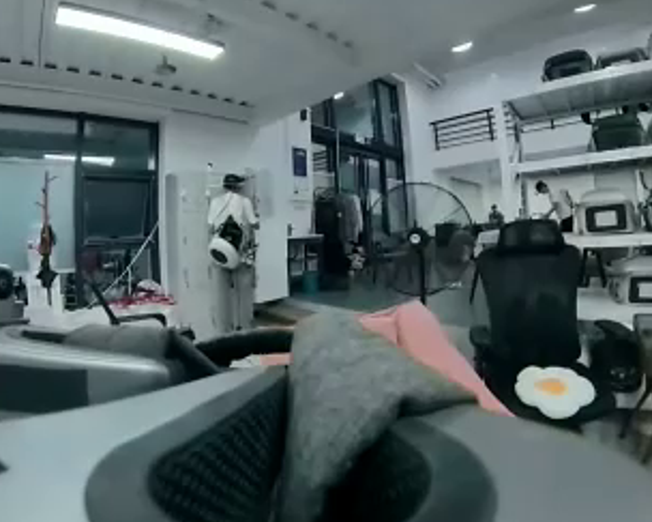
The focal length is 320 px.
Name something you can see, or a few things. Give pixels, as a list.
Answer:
- fabric [314, 469]

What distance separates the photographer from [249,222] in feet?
10.791

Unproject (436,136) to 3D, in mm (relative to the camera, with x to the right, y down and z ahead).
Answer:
(3042, -3288, 8179)

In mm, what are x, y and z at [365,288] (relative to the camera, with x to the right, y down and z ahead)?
(596, 425, 4917)

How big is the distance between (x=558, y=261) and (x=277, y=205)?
3.737 metres

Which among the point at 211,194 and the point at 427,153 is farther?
the point at 427,153

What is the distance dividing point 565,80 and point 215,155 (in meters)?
3.805

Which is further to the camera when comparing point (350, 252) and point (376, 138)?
point (376, 138)

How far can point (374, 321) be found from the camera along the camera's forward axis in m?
1.135

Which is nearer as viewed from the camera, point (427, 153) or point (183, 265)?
point (183, 265)

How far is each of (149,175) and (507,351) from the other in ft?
13.232

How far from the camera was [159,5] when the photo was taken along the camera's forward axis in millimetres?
1813

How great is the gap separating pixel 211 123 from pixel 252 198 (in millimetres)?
1256

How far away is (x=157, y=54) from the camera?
8.267 ft

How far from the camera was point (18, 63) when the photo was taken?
2036 mm

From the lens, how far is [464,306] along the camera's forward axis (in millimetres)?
3491

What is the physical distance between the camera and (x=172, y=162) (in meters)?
3.554

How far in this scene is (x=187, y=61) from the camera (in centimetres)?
272.4
